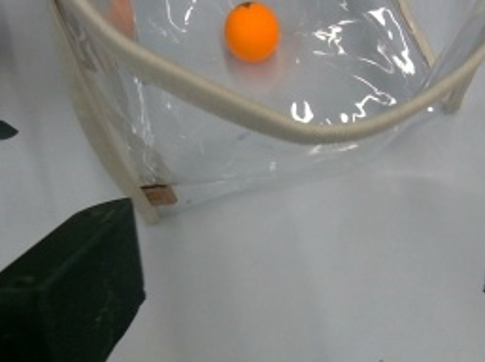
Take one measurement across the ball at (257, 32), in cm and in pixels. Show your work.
True size: about 4.0 cm
Edge pixels: (223, 32), (278, 32)
Size in pixels = 278 - 223 = 55 px
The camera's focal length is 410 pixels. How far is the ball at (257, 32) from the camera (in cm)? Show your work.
Depth = focal length * true size / size in pixels = 410 * 4.0 / 55 = 29.8 cm
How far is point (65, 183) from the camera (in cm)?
31.3
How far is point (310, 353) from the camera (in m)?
0.287
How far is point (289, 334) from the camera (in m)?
0.289
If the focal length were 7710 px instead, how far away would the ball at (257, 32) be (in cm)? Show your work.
Depth = focal length * true size / size in pixels = 7710 * 4.0 / 55 = 560.7 cm
